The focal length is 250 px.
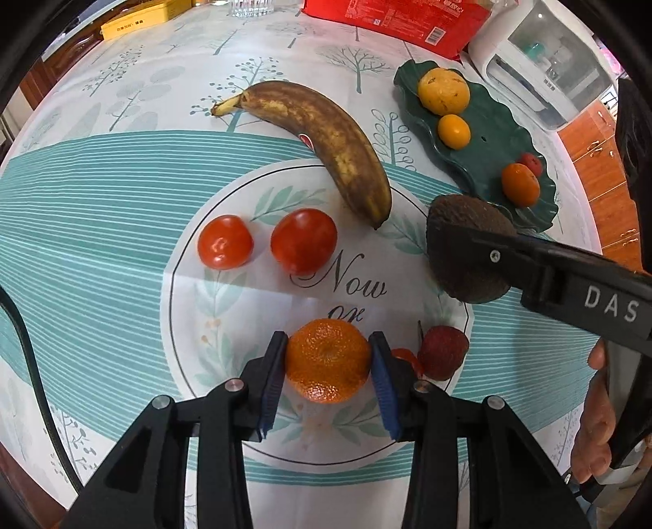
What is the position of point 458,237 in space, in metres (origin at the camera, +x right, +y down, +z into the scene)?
(0.066, -0.019, 0.110)

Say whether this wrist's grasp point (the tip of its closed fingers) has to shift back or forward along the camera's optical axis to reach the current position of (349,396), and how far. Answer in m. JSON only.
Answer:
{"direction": "back", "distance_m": 0.028}

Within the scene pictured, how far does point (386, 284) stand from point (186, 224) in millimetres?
131

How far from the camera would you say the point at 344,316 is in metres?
0.143

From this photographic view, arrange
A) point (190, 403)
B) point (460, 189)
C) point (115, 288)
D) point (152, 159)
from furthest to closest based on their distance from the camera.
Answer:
point (460, 189) → point (152, 159) → point (115, 288) → point (190, 403)

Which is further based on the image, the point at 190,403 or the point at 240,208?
the point at 240,208

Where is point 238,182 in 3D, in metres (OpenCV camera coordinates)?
(-0.056, -0.060, 0.148)

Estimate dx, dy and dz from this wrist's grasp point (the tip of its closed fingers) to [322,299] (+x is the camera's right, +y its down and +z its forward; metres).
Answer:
(-0.001, -0.021, 0.012)

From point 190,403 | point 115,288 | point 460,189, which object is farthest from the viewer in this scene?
point 460,189

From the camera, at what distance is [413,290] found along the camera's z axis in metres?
0.156

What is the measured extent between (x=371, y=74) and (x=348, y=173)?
0.185 meters

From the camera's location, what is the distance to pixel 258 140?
0.520 feet

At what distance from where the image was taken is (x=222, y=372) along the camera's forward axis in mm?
122

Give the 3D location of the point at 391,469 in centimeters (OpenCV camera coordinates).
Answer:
(4.5, 13.0, 12.6)

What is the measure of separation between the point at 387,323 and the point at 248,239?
0.308 feet

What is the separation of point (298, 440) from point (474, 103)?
0.404 metres

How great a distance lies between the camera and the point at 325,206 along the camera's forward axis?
0.514 feet

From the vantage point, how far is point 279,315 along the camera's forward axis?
0.446 feet

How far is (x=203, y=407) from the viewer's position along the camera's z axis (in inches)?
2.45

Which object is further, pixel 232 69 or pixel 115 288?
pixel 232 69

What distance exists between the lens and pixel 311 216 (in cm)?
12.6

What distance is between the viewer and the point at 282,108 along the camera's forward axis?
140 mm

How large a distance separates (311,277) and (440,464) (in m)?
0.116

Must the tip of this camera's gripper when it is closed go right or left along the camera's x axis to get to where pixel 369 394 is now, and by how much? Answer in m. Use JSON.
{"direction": "right", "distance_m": 0.027}

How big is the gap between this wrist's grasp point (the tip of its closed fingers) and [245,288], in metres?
0.052

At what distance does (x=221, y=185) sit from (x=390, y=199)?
4.22 inches
